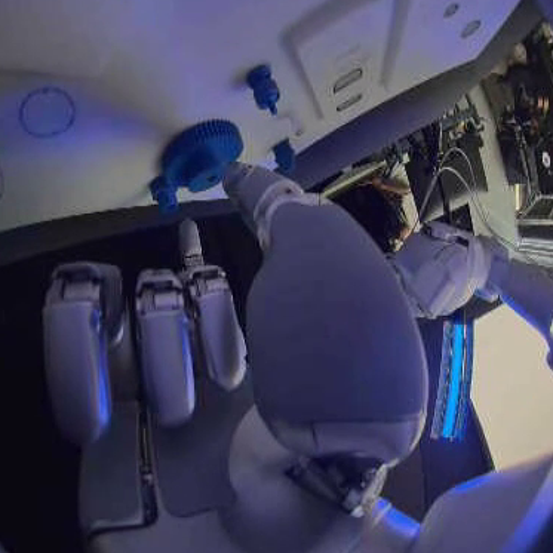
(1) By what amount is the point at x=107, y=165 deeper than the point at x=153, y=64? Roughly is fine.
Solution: 32 mm
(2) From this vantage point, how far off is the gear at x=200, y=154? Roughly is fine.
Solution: 115 mm
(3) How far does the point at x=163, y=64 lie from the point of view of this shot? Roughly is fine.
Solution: 52 mm
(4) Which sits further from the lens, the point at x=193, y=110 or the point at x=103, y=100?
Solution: the point at x=193, y=110
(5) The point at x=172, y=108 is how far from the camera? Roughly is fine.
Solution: 77 mm
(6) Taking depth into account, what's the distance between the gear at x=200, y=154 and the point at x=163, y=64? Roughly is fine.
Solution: 63 mm
